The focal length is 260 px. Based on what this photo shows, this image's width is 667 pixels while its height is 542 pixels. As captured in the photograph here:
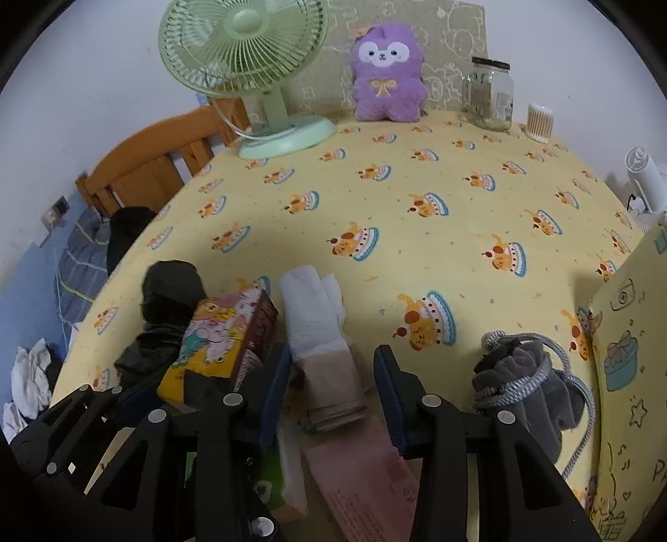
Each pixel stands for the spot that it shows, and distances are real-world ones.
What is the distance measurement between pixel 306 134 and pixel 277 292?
0.301 m

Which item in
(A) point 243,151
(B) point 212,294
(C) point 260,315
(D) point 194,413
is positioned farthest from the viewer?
(A) point 243,151

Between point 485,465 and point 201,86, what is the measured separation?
1.342 feet

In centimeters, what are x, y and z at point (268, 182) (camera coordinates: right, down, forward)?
(-7.7, -12.8, 29.0)

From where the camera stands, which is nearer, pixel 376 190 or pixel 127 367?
pixel 127 367

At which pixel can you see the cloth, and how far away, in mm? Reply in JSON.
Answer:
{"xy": [321, 334], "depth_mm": 123}

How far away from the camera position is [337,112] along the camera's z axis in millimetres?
452

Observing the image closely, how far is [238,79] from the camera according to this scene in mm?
225

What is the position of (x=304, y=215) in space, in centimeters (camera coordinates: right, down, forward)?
(-2.5, -6.5, 22.7)

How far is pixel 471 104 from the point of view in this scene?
1.091ft

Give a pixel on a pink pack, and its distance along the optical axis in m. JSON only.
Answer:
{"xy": [367, 471], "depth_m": 0.089}

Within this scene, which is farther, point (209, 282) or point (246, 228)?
point (246, 228)

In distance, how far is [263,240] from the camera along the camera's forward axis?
21.5 centimetres

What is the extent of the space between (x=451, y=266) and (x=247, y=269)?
0.151 metres

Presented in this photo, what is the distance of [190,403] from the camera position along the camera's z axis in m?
0.097

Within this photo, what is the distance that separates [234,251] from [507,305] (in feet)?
0.705

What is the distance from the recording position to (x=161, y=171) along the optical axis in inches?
24.87

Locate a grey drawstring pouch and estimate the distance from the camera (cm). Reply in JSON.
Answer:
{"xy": [525, 384], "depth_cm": 7.3}

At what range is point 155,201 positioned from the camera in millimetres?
733

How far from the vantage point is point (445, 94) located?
39.3 centimetres
